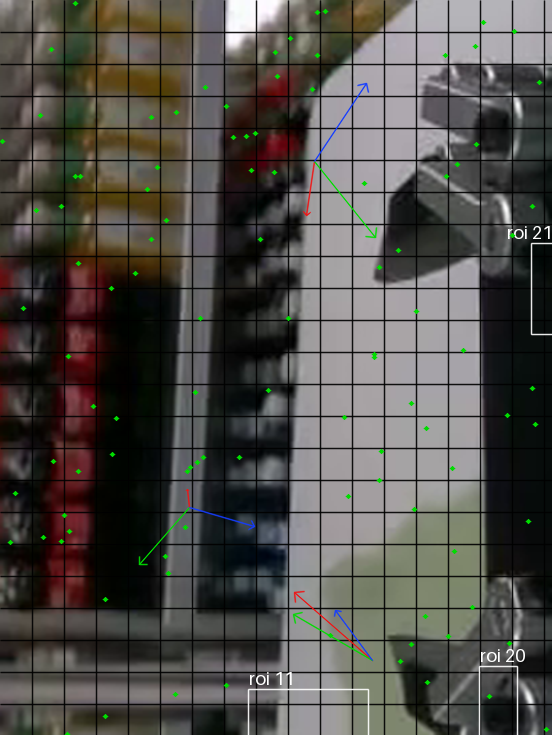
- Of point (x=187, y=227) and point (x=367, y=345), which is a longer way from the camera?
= point (x=187, y=227)
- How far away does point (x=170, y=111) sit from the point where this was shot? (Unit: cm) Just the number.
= 109.4
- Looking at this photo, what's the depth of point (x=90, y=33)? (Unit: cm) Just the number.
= 107.3
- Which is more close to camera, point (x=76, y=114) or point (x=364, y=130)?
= point (x=364, y=130)
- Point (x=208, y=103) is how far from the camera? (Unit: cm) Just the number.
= 109.0
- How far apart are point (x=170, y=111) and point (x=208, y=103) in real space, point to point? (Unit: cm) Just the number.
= 4.6
